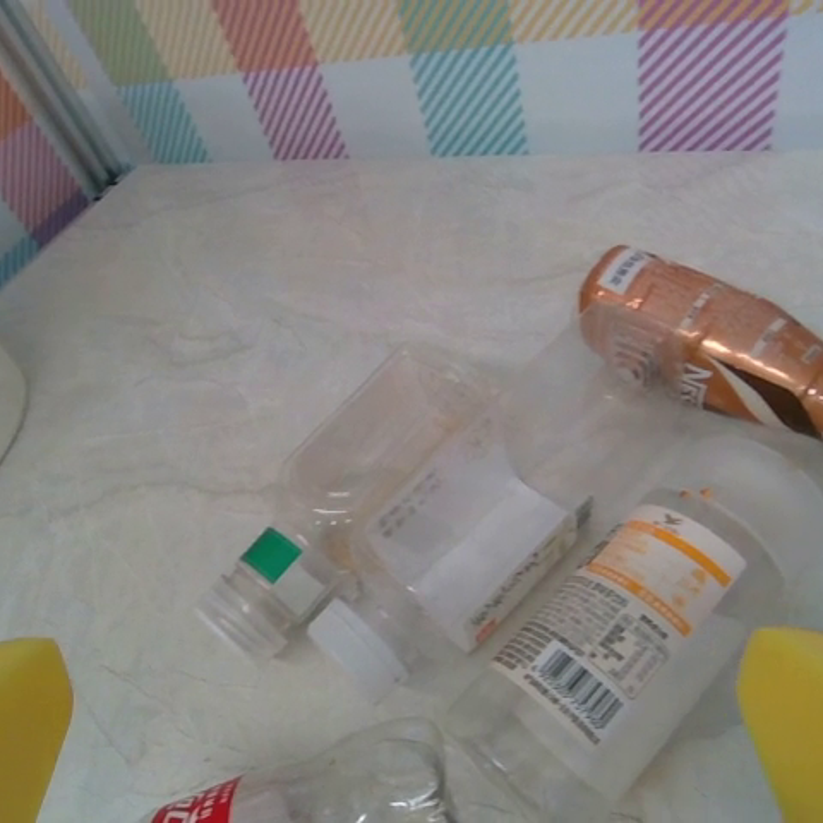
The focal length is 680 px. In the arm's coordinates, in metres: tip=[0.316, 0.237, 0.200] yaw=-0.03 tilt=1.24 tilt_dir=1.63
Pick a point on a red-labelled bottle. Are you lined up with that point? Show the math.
Red-labelled bottle: pixel (314, 791)
Going straight down, the gripper lands: below the picture
Gap right in the picture ≈ -0.064 m
Gap up in the picture ≈ 0.023 m
Picture right, in the arm's axes = (cos(yaw), sin(yaw)) = (cos(-0.03), sin(-0.03)) = (1.000, -0.030)
Picture up, in the arm's axes = (-sin(yaw), cos(yaw)) = (0.030, 1.000)
Move = gap right × picture right + gap up × picture up = -0.064 × (1.000, -0.030) + 0.023 × (0.030, 1.000) = (-0.063, 0.025) m
New position = tip + move = (0.316, 0.237) + (-0.063, 0.025) = (0.253, 0.262) m
Distance to move = √((-0.063)² + 0.025²) = 0.068 m
Lined up (within 0.02 m)? 0.068 ≥ 0.02, so no
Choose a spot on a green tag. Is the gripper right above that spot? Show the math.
Green tag: pixel (271, 554)
Going straight down, the gripper lands: below the picture
Gap right in the picture ≈ -0.092 m
Gap up in the picture ≈ 0.117 m
Picture right, in the arm's axes = (cos(yaw), sin(yaw)) = (cos(-0.03), sin(-0.03)) = (1.000, -0.030)
Picture up, in the arm's axes = (-sin(yaw), cos(yaw)) = (0.030, 1.000)
Move = gap right × picture right + gap up × picture up = -0.092 × (1.000, -0.030) + 0.117 × (0.030, 1.000) = (-0.088, 0.120) m
New position = tip + move = (0.316, 0.237) + (-0.088, 0.120) = (0.228, 0.357) m
Distance to move = √((-0.088)² + 0.120²) = 0.149 m
Lined up (within 0.02 m)? 0.149 ≥ 0.02, so no
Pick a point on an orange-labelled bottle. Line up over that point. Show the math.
Orange-labelled bottle: pixel (655, 619)
Going straight down, the gripper lands: below the picture
Gap right in the picture ≈ 0.052 m
Gap up in the picture ≈ 0.064 m
Picture right, in the arm's axes = (cos(yaw), sin(yaw)) = (cos(-0.03), sin(-0.03)) = (1.000, -0.030)
Picture up, in the arm's axes = (-sin(yaw), cos(yaw)) = (0.030, 1.000)
Move = gap right × picture right + gap up × picture up = 0.052 × (1.000, -0.030) + 0.064 × (0.030, 1.000) = (0.054, 0.062) m
New position = tip + move = (0.316, 0.237) + (0.054, 0.062) = (0.370, 0.299) m
Distance to move = √(0.054² + 0.062²) = 0.082 m
Lined up to begin with (within 0.02 m)? 0.082 ≥ 0.02, so no
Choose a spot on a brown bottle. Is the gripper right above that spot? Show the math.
Brown bottle: pixel (724, 343)
Going straight down, the gripper lands: below the picture
Gap right in the picture ≈ 0.112 m
Gap up in the picture ≈ 0.182 m
Picture right, in the arm's axes = (cos(yaw), sin(yaw)) = (cos(-0.03), sin(-0.03)) = (1.000, -0.030)
Picture up, in the arm's axes = (-sin(yaw), cos(yaw)) = (0.030, 1.000)
Move = gap right × picture right + gap up × picture up = 0.112 × (1.000, -0.030) + 0.182 × (0.030, 1.000) = (0.117, 0.179) m
New position = tip + move = (0.316, 0.237) + (0.117, 0.179) = (0.433, 0.416) m
Distance to move = √(0.117² + 0.179²) = 0.214 m
Lined up (within 0.02 m)? 0.214 ≥ 0.02, so no
